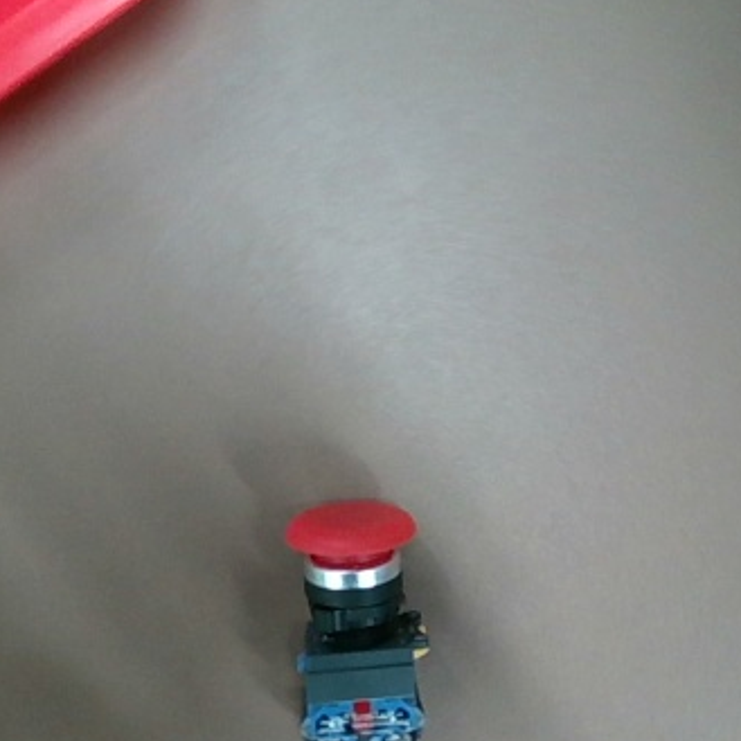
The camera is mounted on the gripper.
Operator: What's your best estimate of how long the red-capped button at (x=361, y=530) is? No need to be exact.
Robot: 4cm.
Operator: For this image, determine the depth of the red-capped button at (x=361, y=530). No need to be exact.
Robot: 25cm.
